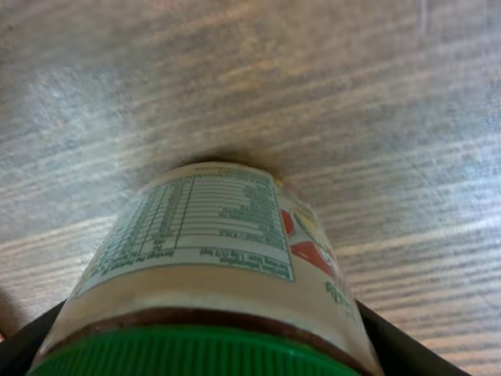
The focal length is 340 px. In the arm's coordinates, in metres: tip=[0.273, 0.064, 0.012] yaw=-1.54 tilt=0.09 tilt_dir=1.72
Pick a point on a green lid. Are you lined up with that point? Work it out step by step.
Green lid: pixel (199, 353)
Going straight down, the gripper lands at: (218, 257)
Gap right in the picture ≈ 0.002 m
Gap up in the picture ≈ 0.028 m (as if seen from straight overhead; perspective puts the point's pixel below the landing spot)
Picture right, in the arm's axes = (cos(yaw), sin(yaw)) = (cos(-1.54), sin(-1.54)) = (0.031, -1.000)
Picture up, in the arm's axes = (-sin(yaw), cos(yaw)) = (1.000, 0.031)
Move = gap right * picture right + gap up * picture up = 0.002 * (0.031, -1.000) + 0.028 * (1.000, 0.031) = (0.028, -0.001) m
Target = tip + move = (0.273, 0.064) + (0.028, -0.001) = (0.301, 0.063) m
Distance to move = sqrt(0.028^2 + (-0.001)^2) = 0.028 m
Lined up (within 0.02 m)? 0.028 >= 0.02, so no
